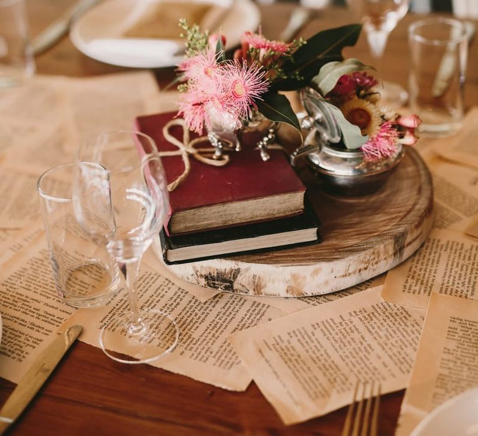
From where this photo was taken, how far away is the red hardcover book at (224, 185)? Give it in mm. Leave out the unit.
784
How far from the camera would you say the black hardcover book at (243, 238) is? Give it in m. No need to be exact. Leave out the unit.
0.77
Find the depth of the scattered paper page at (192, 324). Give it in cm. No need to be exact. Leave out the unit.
77
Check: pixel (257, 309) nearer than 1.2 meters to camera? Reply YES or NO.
YES
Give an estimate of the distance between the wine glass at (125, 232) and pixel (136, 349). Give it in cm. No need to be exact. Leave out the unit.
10
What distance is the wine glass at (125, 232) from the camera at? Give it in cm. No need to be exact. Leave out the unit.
74
